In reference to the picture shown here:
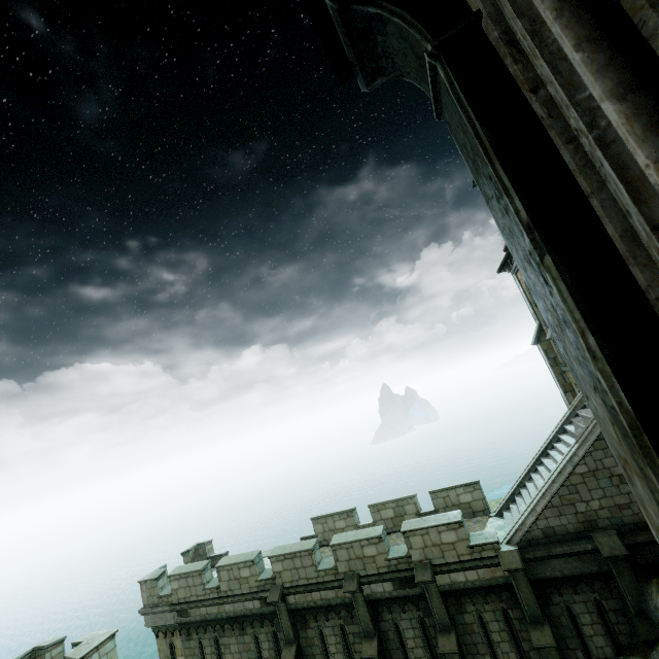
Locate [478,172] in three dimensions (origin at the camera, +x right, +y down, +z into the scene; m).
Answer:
(0.49, -0.52, 1.09)

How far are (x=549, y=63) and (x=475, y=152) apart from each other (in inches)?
9.9

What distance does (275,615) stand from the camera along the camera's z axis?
45.4 ft

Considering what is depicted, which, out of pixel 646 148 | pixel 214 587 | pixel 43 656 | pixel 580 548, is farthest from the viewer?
pixel 214 587

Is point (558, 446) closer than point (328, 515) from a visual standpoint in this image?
Yes

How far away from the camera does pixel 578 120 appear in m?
0.80

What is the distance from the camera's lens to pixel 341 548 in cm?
1288

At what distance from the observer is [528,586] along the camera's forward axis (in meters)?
10.4

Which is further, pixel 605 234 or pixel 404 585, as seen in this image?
pixel 404 585

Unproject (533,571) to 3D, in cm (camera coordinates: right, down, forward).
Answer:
(649, 770, 1047)

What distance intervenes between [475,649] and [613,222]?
613 inches

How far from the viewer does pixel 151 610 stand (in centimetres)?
1594

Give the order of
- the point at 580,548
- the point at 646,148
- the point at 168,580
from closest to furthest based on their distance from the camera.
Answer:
the point at 646,148 → the point at 580,548 → the point at 168,580

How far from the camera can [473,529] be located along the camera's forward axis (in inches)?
522

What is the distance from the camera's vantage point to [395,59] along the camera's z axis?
129 cm

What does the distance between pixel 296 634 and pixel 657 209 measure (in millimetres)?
17902

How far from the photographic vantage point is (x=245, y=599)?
1415 centimetres

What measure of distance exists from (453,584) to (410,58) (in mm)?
14533

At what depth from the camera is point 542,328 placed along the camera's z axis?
18.7 metres

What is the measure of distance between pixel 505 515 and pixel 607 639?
399cm

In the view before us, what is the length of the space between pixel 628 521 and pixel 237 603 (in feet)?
49.4

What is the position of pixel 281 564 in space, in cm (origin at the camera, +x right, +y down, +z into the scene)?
(-200, 983, 1377)

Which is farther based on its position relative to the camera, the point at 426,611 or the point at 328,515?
the point at 328,515
